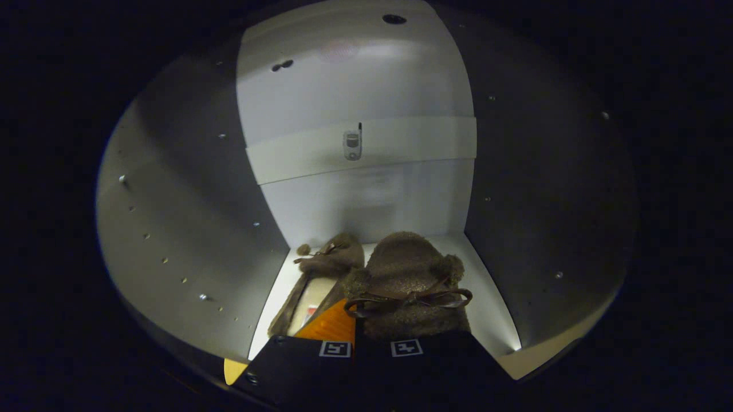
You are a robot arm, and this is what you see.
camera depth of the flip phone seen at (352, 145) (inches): 9.5
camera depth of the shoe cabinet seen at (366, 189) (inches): 11.1
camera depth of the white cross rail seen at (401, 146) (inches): 9.5
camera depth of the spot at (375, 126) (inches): 8.9
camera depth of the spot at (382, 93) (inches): 7.8
